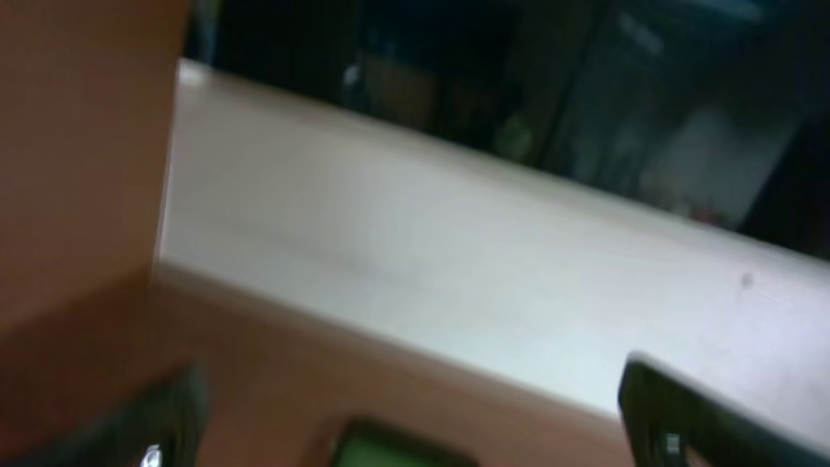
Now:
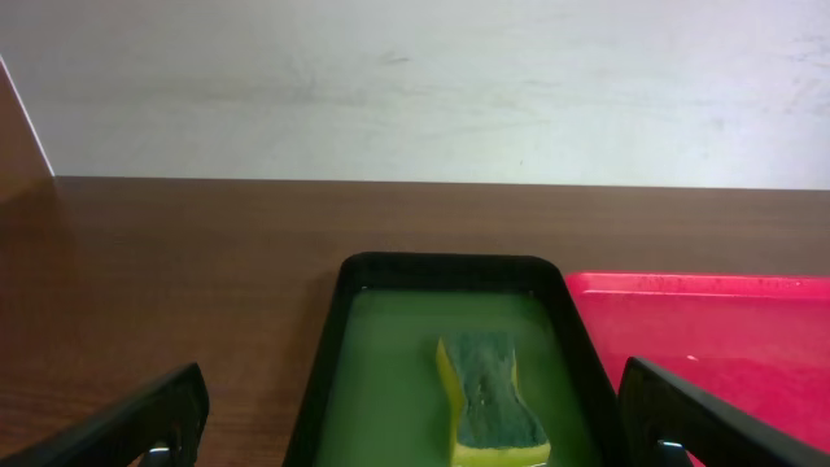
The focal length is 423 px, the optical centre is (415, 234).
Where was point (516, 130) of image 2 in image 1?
[492, 343]
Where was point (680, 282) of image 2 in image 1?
out of view
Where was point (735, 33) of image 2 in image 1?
[654, 330]
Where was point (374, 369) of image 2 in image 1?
out of view
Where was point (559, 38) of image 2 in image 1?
[535, 295]
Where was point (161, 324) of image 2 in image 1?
[215, 432]
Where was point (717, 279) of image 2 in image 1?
out of view
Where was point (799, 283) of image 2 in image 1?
out of view
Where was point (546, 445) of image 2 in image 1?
out of view
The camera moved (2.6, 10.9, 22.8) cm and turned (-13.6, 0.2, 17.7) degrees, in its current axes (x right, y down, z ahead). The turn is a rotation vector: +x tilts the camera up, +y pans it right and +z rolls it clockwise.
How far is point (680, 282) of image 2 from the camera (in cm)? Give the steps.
Same point in image 1: out of view, so can't triangulate
Depth ≈ 39.5 cm
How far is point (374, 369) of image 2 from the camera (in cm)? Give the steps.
Same point in image 1: out of view, so can't triangulate
Depth ≈ 31.0 cm
